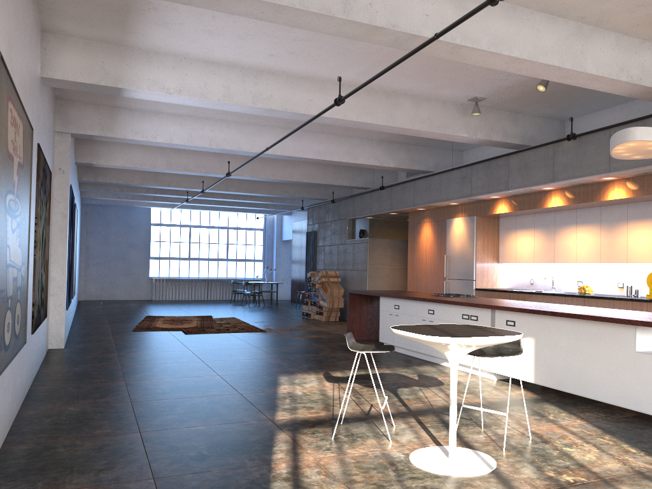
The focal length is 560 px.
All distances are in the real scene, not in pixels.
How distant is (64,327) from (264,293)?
14.8 metres

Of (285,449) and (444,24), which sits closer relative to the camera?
(285,449)

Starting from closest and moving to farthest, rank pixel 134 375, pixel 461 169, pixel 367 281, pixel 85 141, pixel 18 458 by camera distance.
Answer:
1. pixel 18 458
2. pixel 134 375
3. pixel 461 169
4. pixel 85 141
5. pixel 367 281

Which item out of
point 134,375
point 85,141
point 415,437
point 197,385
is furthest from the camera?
point 85,141

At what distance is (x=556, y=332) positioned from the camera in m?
6.15

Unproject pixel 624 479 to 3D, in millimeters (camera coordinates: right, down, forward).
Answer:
(1849, 1494, 3789)

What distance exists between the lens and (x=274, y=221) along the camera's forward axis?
23988mm

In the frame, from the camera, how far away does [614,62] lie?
19.8 feet

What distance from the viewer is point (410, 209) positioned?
12.4 m

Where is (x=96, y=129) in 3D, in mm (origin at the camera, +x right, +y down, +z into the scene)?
(-4144, -2079, 9211)

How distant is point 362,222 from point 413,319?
605 centimetres

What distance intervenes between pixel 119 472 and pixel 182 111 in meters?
7.06

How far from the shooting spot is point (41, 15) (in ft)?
19.4

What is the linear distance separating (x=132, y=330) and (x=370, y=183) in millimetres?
6733

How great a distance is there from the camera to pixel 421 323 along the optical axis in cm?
864

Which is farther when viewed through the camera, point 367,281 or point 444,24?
point 367,281

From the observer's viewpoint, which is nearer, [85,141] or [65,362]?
[65,362]

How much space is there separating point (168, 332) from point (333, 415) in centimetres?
712

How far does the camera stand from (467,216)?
11164 mm

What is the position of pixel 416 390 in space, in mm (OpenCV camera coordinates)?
(763, 1527, 6433)

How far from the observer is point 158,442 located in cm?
438

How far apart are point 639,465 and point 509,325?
2.85m

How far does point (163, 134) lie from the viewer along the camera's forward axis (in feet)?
31.7
